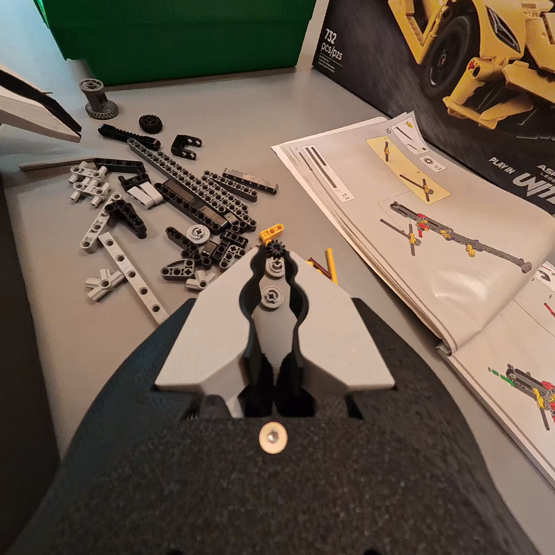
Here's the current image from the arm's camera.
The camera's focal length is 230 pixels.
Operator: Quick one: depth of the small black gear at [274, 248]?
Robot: 5.9 in.
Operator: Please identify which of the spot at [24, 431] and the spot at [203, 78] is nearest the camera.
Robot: The spot at [24, 431].
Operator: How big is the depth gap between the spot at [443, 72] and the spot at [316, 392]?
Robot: 7.8 in.
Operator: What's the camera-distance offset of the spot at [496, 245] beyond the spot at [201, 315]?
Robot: 5.5 in.
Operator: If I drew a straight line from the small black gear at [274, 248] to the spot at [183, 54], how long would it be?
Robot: 11.0 in.
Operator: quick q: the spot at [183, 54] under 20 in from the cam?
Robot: Yes.
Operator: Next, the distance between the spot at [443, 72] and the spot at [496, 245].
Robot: 8.3 in.
